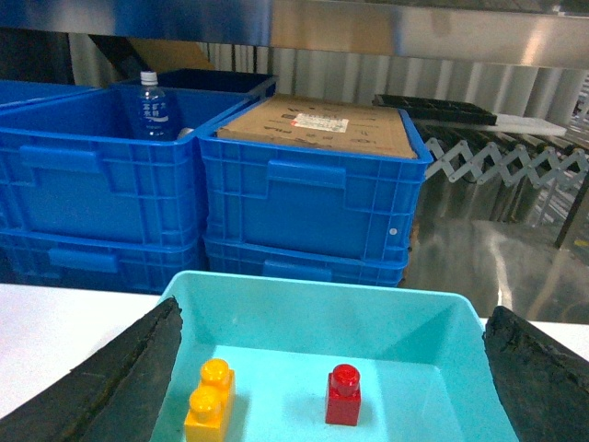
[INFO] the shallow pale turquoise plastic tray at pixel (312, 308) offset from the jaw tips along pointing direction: 23.6 centimetres
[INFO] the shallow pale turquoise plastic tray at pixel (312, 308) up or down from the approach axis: down
